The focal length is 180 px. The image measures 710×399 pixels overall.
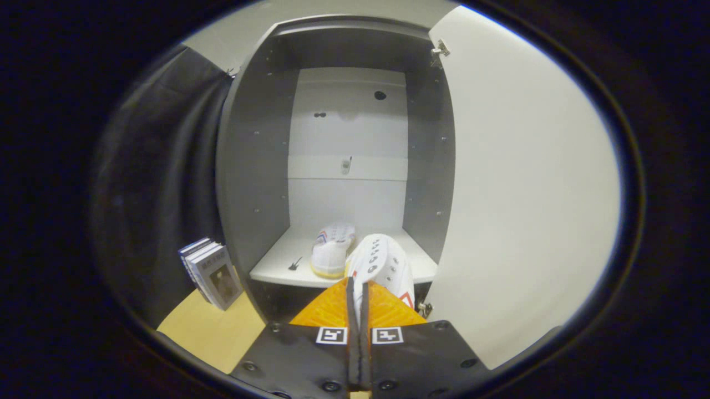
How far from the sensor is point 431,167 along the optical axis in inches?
13.46

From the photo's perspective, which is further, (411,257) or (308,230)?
(308,230)

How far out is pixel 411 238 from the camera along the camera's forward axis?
44.4 centimetres

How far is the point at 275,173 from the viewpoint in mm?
388

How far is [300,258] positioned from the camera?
12.68 inches

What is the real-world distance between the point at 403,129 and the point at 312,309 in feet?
1.753

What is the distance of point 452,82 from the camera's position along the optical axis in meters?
0.192

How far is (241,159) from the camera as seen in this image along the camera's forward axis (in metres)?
0.236

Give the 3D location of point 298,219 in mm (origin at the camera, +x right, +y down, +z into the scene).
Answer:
(-181, 42, 514)

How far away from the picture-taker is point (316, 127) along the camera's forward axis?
1.516ft

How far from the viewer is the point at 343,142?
0.479 meters

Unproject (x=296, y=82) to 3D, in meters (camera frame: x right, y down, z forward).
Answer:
(-0.196, -0.441, 0.406)

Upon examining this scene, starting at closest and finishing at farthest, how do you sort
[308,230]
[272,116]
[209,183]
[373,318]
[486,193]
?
[373,318]
[486,193]
[272,116]
[308,230]
[209,183]

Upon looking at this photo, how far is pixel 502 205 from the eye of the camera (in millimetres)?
147

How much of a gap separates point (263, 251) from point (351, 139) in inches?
15.59

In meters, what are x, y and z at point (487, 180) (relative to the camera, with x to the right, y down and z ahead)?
(0.147, -0.034, 0.170)

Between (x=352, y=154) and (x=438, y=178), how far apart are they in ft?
0.862

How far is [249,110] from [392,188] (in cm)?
42.7

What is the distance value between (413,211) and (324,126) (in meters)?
0.365

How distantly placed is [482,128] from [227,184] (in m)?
0.348

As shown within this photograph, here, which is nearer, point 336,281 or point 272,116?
point 336,281

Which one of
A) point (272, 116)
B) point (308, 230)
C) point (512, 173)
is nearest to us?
point (512, 173)
